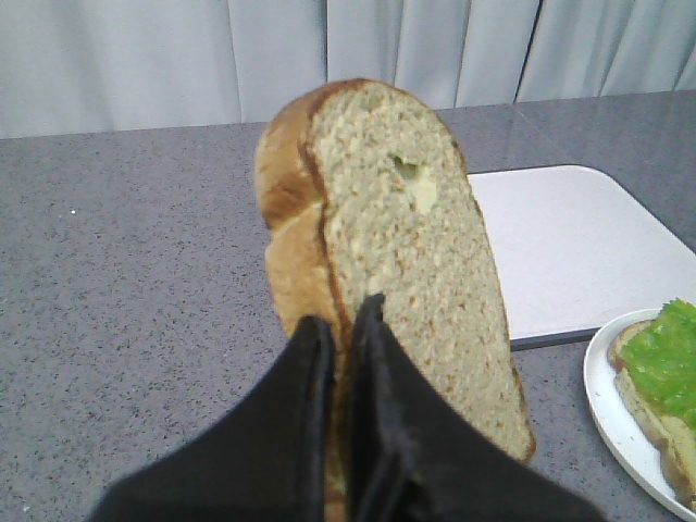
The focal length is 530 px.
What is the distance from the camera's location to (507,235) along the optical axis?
1.704ft

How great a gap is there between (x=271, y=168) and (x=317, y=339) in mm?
44

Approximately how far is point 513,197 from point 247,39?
1.197ft

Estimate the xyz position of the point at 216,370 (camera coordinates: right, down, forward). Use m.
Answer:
(-0.097, 0.098, 0.394)

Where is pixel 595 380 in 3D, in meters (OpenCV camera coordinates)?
(0.176, 0.102, 0.384)

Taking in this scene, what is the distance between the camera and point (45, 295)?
0.452 metres

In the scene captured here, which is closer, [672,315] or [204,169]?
[672,315]

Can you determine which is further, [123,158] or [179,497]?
[123,158]

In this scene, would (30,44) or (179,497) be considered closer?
(179,497)

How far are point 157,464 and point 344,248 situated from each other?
73mm

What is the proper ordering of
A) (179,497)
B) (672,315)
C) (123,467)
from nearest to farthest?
(179,497) < (123,467) < (672,315)

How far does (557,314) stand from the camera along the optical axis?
1.428 ft

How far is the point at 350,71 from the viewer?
0.699 meters

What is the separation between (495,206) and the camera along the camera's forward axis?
1.829ft

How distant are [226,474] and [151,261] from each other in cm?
45.8

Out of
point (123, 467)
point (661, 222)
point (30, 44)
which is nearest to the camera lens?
point (123, 467)

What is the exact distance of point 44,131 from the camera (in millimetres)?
669

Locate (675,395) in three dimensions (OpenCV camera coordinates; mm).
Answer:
(211, 102, 346)

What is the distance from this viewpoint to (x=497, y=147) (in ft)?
2.218

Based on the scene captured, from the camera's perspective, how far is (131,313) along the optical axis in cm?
43.7

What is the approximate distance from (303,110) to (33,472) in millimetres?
322

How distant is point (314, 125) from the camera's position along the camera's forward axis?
0.132m

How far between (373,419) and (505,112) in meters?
0.733
